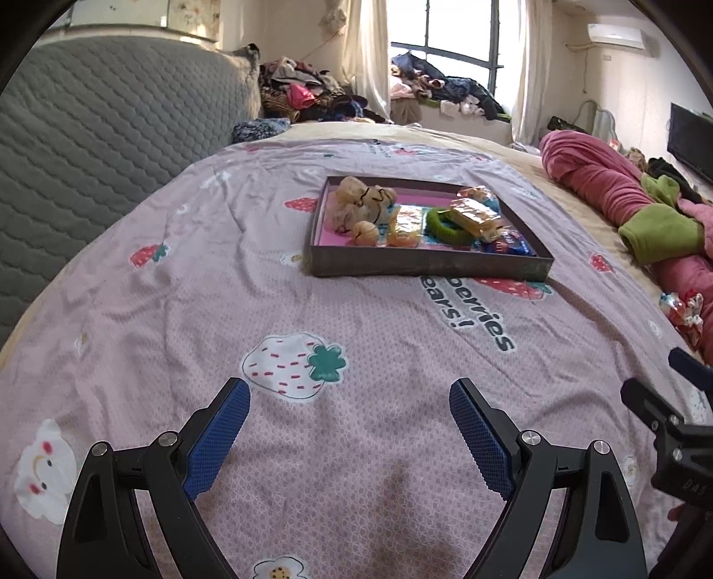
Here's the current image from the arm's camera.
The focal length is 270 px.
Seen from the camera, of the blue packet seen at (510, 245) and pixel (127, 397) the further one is the blue packet seen at (510, 245).
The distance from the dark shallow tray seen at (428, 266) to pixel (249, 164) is 0.53 m.
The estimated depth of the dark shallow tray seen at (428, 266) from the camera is 0.29 m.
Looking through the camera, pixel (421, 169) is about 0.55 m away.
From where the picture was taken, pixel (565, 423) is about 0.14 m away.
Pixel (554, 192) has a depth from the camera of 0.63 m.
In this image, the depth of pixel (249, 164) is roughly 0.57 m.
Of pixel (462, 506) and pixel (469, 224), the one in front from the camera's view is pixel (462, 506).
